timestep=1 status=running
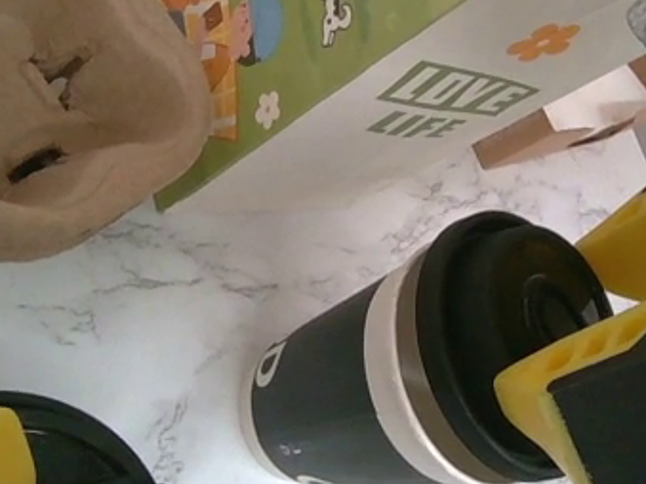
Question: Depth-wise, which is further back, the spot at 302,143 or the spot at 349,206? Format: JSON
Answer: {"value": "spot at 349,206"}

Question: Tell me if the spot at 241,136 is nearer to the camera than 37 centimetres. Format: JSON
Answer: {"value": true}

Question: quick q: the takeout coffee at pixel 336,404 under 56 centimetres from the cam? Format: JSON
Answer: {"value": true}

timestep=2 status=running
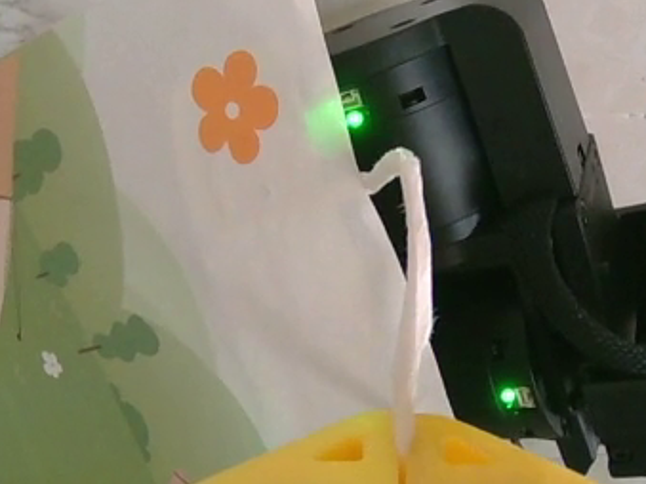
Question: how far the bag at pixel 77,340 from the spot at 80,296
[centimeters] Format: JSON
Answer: {"value_cm": 1.4}

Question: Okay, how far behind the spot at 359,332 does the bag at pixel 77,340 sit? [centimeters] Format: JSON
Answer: {"value_cm": 4.8}

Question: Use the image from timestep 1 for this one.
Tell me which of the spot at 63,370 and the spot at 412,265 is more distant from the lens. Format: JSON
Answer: {"value": "spot at 63,370"}

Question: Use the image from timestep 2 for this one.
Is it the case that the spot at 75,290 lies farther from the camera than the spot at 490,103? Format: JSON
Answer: {"value": true}

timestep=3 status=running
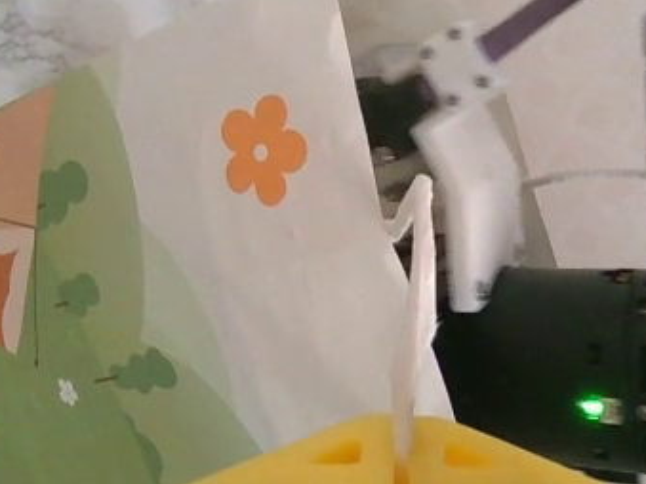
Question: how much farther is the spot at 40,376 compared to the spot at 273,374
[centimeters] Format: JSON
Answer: {"value_cm": 4.8}

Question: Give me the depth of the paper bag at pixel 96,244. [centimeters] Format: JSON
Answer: {"value_cm": 22.3}

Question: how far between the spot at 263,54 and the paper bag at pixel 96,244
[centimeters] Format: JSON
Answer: {"value_cm": 7.9}

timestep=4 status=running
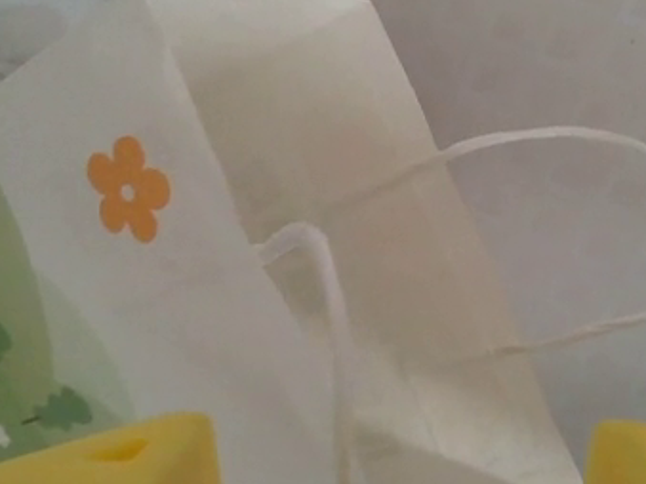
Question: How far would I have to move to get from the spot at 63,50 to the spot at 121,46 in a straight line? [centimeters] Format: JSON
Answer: {"value_cm": 1.9}

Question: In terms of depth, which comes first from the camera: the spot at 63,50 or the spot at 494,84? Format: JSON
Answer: {"value": "spot at 63,50"}

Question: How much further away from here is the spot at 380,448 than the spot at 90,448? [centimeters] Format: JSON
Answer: {"value_cm": 23.5}

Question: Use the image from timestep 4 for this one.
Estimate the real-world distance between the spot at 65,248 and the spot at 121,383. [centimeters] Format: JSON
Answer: {"value_cm": 3.9}

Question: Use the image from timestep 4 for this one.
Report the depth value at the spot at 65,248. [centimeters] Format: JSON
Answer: {"value_cm": 20.4}

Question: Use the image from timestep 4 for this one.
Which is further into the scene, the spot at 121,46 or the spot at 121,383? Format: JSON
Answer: {"value": "spot at 121,383"}

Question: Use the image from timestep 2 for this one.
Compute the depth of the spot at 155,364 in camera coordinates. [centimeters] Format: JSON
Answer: {"value_cm": 21.1}

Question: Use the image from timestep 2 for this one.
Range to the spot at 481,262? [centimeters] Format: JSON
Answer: {"value_cm": 18.1}

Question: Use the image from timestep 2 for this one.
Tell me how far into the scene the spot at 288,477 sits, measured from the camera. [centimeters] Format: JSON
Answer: {"value_cm": 7.6}

